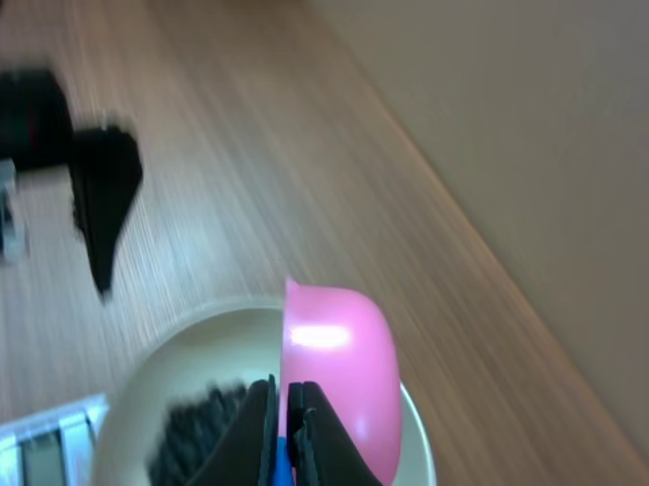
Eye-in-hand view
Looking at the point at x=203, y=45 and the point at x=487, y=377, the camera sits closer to the point at x=487, y=377.
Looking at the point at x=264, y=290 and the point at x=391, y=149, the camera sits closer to the point at x=264, y=290.
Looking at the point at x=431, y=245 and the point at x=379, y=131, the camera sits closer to the point at x=431, y=245.
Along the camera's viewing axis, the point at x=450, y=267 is 0.461 m out.
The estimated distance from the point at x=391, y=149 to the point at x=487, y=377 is 0.288 m.
